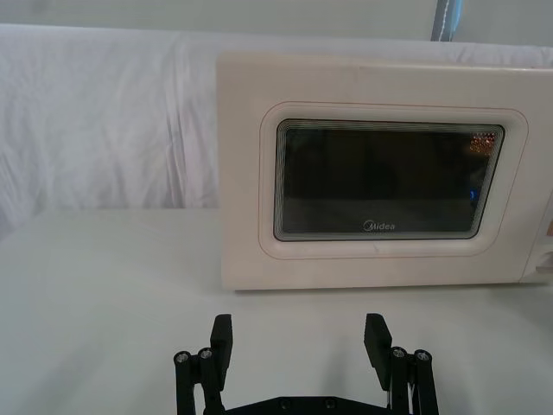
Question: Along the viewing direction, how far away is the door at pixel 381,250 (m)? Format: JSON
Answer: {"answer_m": 0.376}

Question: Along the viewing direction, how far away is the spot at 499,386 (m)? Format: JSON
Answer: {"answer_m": 0.294}

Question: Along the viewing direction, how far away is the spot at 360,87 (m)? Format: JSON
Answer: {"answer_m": 0.301}

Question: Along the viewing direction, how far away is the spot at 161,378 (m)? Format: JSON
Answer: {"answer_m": 0.297}

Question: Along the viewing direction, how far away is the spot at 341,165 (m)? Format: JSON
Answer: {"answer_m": 0.336}

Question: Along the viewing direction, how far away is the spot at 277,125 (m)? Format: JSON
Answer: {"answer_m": 0.308}

